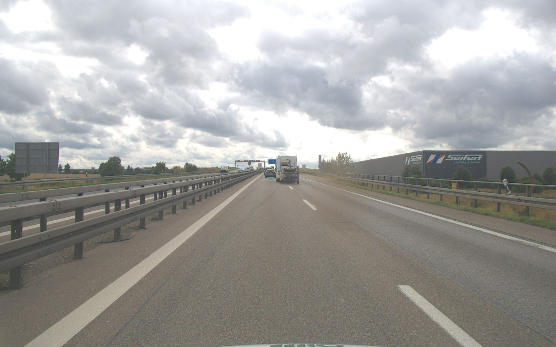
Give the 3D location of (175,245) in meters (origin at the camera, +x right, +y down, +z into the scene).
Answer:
(-2.14, 1.42, 9.39)

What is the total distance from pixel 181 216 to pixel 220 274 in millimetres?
8389

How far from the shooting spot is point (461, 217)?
1555cm

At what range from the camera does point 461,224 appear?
43.6 feet

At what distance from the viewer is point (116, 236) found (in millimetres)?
10298

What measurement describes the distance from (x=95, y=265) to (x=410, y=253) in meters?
5.48

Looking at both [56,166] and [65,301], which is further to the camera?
[56,166]

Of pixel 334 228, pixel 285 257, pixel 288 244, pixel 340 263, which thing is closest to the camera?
pixel 340 263

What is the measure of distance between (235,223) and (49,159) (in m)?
37.7

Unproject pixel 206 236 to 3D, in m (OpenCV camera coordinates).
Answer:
(-1.73, 1.44, 10.69)

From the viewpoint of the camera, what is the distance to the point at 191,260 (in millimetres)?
7745

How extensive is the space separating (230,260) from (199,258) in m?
0.56

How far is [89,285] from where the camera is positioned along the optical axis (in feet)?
20.0

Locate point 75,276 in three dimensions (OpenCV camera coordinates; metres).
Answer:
(-2.93, 1.43, 6.60)

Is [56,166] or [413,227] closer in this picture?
[413,227]

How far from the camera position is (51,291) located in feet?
18.9

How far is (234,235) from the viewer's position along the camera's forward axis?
1079 centimetres

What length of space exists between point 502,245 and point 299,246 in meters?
4.22

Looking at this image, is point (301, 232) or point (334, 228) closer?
point (301, 232)

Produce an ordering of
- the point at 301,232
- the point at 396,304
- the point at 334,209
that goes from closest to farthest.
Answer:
the point at 396,304, the point at 301,232, the point at 334,209

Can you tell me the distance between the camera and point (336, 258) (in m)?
8.13

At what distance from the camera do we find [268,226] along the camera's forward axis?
1246cm

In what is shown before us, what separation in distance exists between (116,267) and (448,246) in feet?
20.6
